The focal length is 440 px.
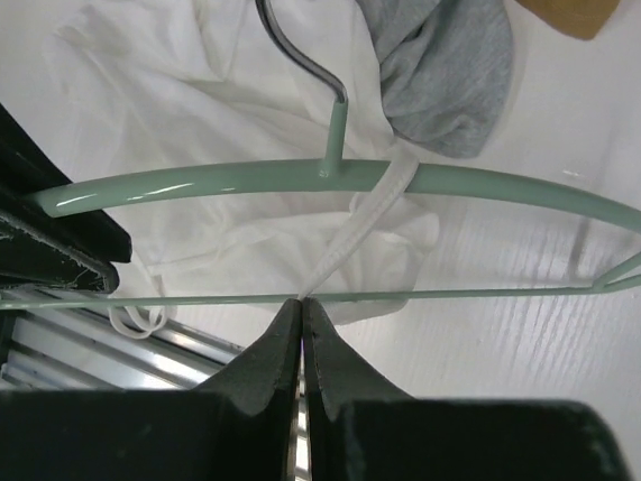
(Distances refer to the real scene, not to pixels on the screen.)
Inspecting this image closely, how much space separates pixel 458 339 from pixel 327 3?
0.735 ft

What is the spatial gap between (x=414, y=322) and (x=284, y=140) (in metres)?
0.154

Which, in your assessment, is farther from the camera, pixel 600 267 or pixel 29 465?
pixel 600 267

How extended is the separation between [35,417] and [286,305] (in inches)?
4.07

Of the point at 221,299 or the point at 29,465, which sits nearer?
the point at 29,465

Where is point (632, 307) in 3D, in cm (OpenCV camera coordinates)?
(18.6, 4.0, 26.1)

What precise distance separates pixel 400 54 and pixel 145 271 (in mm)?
242

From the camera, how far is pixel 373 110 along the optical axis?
271mm

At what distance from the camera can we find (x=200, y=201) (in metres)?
0.328

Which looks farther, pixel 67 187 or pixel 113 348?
pixel 113 348

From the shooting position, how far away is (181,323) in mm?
337

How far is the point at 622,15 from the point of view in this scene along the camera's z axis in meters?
0.259

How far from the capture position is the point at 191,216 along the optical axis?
0.331 m

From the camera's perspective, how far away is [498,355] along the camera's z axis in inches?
11.03

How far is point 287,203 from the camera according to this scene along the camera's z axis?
12.21 inches

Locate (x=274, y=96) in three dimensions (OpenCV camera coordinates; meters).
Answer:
(-0.032, -0.100, 0.308)

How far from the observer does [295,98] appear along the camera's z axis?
1.000 feet

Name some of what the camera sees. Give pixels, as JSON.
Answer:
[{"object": "hanger", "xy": [240, 177]}]
